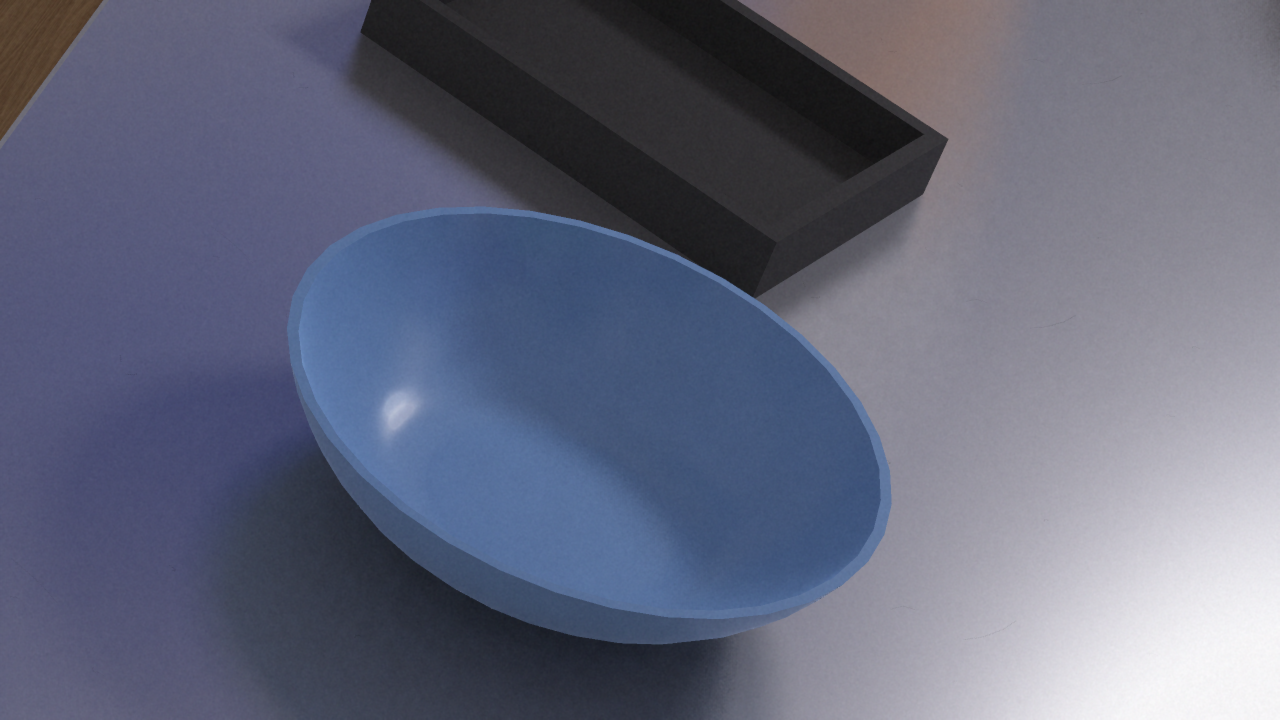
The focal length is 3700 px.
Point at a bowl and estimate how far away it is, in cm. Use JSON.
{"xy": [584, 425], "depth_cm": 99.0}
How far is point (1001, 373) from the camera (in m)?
1.09
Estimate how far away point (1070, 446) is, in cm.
107.0
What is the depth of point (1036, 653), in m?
0.98
